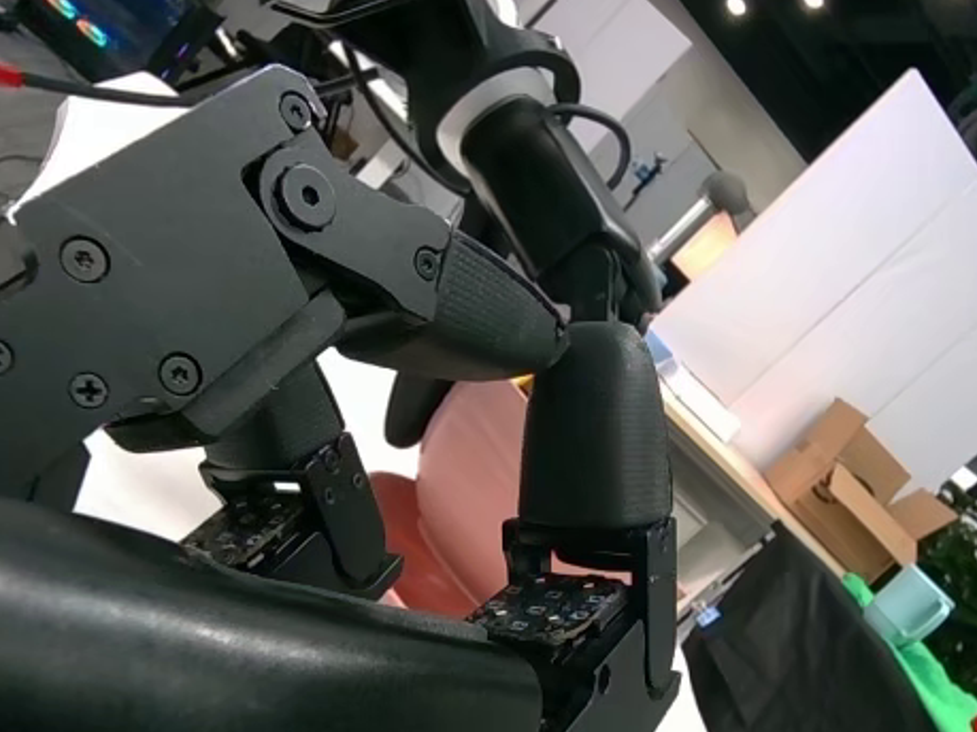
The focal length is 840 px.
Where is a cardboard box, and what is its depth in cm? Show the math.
Position in the image: (839, 479)
Endpoints: (803, 439), (916, 552)
Apparent size = √((916 − 803)² + (552 − 439)²) = 160 px
Actual size ≈ 38.8 cm
Distance = focal length × actual size / apparent size = 840 × 38.8 / 160 = 203.7 cm
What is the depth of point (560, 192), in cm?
31.5
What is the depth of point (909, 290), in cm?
210.5
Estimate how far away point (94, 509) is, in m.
0.286
